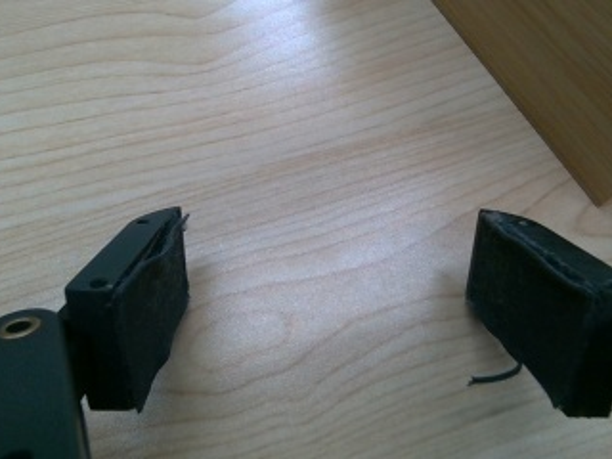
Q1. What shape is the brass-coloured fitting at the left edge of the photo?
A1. a round ring

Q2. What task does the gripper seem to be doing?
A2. none clear; it is open and empty

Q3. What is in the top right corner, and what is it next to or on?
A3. A brown wood-grained object with a straight edge is on or next to the pale wood-grained surface.

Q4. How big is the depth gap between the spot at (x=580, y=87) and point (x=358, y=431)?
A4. Looks like 22 mm.

